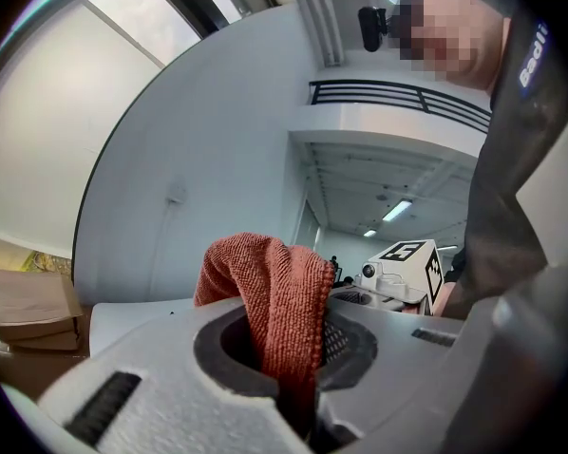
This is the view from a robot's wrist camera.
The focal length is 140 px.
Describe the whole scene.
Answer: A gripper in the foreground holds a reddish-brown cloth inside a bright, white-walled room. A person in dark clothing stands at the right near a white device with a black-and-white marker, and a cardboard box sits at the left. A railing and ceiling lights are visible in the background.
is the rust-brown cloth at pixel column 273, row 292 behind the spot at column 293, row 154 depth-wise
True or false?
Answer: false
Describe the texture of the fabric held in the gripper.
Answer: Ribbed and fuzzy, like terry or microfiber
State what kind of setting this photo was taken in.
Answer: It is an indoor space with white walls, a high ceiling and an upper level with a dark railing.
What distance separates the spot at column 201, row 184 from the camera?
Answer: about 68.6 cm
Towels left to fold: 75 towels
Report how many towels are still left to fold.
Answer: 75 towels
